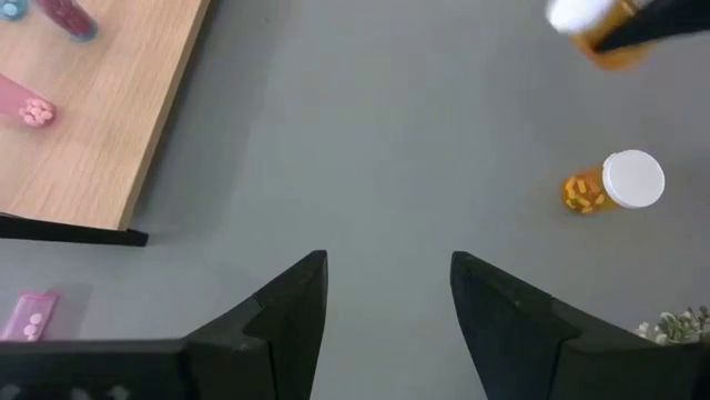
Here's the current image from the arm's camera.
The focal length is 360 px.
(1) Which way to the small pink bottle seen at (27, 317) from the tool tip, left or right? Answer in a sentence.
Solution: I'm going with left.
(2) how far is the small pink bottle seen at (27, 317) in front of gripper along the direction its pointing
(Unit: cm) Tell me briefly.
Solution: 13.0 cm in the pointing direction.
